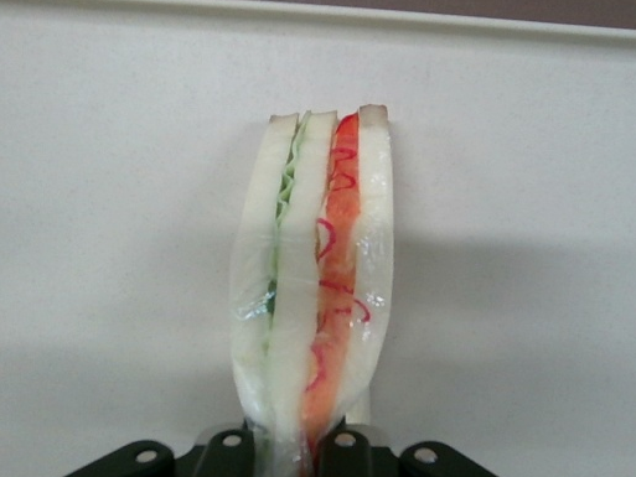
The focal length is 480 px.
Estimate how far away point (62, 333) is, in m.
0.219
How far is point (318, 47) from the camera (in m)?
0.199
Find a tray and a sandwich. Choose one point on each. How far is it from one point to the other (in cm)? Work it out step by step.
Tray: at (88, 193), depth ≈ 20.8 cm
Sandwich: at (311, 280), depth ≈ 13.2 cm
Offset across the image ≈ 10.7 cm
Depth offset = 20.8 - 13.2 = 7.6 cm
Total distance = sqrt(offset across the image^2 + depth offset^2) = sqrt(10.7^2 + 7.6^2) = 13.1 cm
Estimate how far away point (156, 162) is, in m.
0.206
